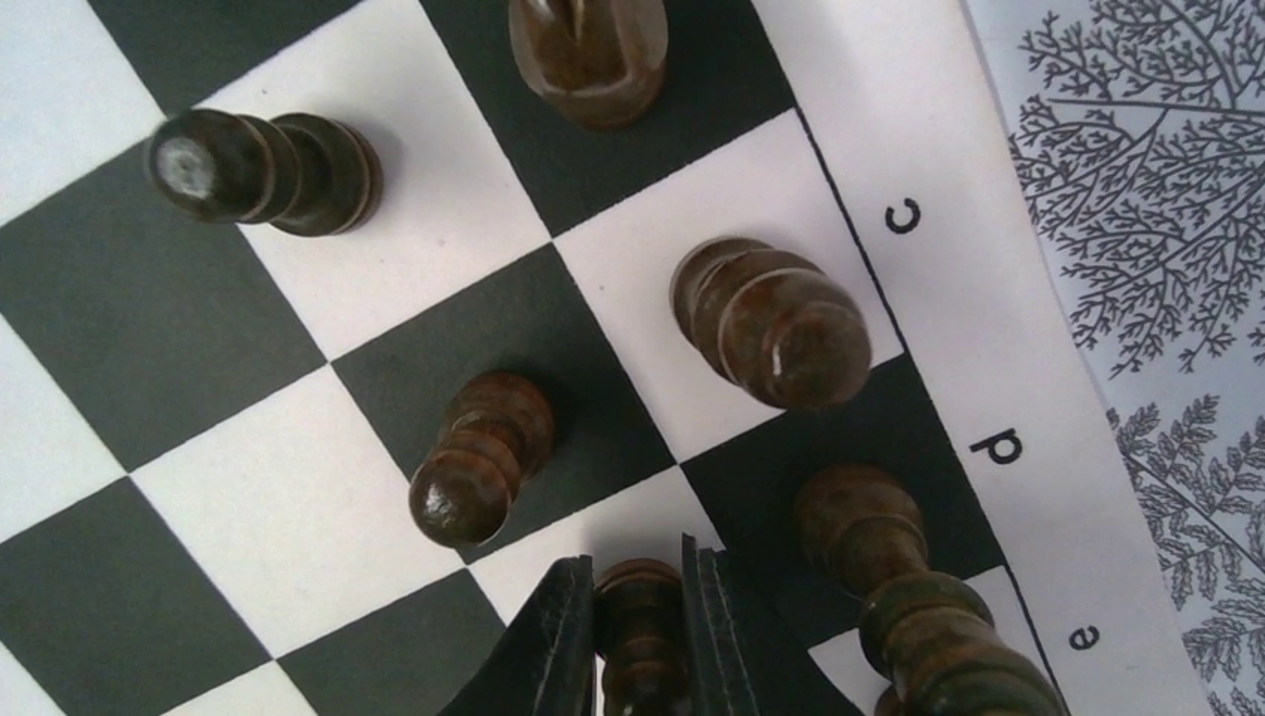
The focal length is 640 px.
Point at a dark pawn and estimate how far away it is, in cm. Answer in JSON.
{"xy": [287, 172], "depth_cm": 6.6}
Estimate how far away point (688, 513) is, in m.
0.097
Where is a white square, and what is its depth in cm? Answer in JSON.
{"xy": [278, 492], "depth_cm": 9.6}
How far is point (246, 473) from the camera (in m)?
0.096
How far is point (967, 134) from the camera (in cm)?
8.4
